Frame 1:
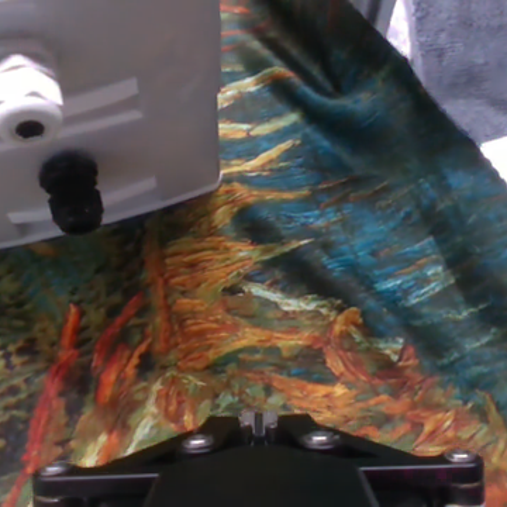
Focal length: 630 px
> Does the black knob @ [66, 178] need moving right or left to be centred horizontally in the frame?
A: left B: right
B
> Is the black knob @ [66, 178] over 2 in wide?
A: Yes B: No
B
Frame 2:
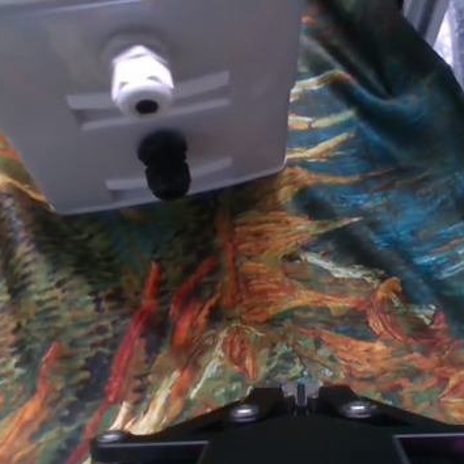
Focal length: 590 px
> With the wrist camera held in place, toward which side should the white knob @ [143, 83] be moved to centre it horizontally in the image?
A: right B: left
A
